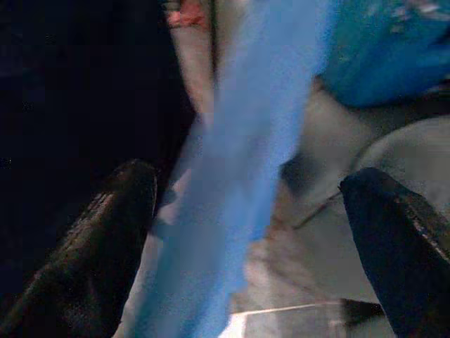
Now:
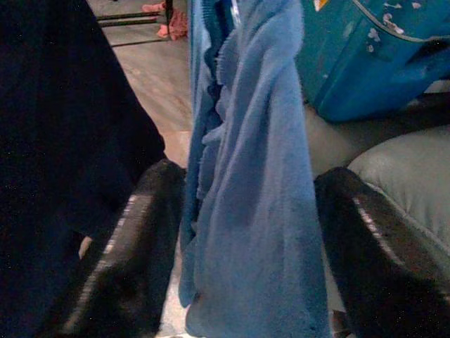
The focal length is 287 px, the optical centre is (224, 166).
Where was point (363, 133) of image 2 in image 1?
[382, 118]
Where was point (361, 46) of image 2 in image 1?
[384, 27]
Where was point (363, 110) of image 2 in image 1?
[383, 95]
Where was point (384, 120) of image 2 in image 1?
[404, 105]
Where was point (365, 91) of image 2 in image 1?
[386, 74]
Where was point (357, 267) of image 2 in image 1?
on the gripper
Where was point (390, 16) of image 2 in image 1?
out of view
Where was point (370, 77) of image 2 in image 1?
[393, 59]
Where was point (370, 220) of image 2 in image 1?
on the gripper
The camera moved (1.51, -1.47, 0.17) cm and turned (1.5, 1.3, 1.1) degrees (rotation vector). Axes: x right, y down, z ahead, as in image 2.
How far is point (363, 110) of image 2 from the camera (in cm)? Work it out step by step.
In image 1: (383, 95)
Lens distortion: small
Without the rotation = (383, 95) rotated by (-1.5, -1.3, -1.1) degrees = (372, 101)
Parallax in x = 372 - 363 = 9 px, too small to triangulate
Depth ≈ 42.3 cm
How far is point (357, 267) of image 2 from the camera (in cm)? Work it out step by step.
In image 1: it moves with the camera, so can't triangulate
Depth ≈ 7.0 cm
